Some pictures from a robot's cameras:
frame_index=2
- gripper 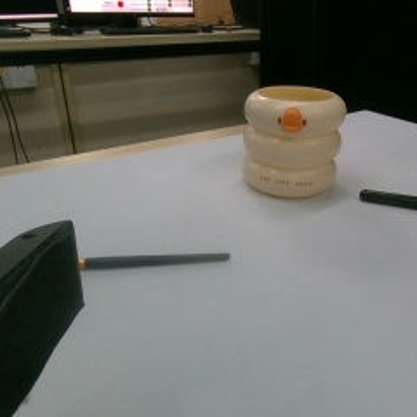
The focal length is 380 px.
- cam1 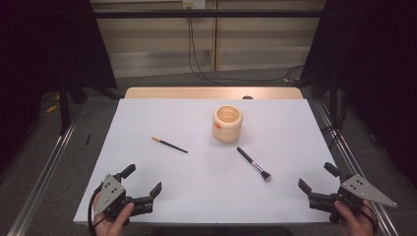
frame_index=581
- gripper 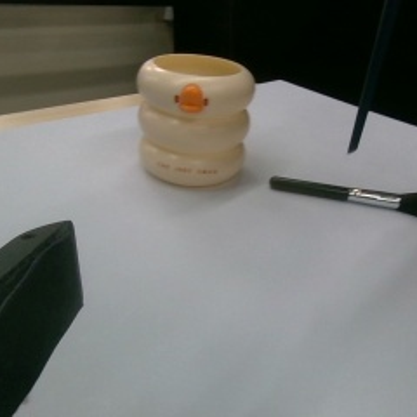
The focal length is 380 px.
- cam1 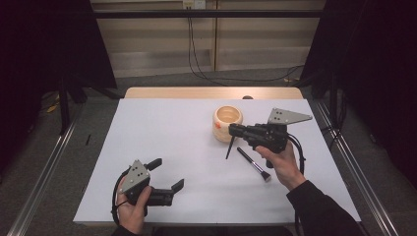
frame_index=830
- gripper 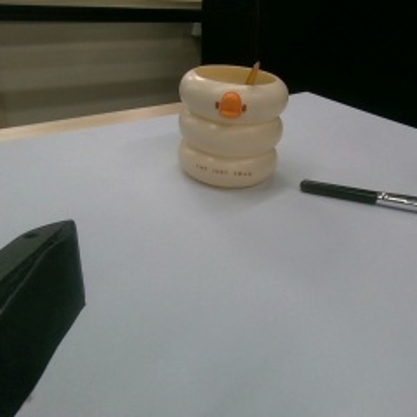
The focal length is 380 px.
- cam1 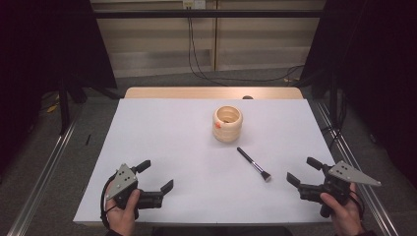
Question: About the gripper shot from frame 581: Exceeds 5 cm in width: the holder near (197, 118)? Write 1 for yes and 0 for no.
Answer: 1

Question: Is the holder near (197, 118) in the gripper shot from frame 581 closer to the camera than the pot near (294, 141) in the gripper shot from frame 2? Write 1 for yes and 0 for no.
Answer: 1

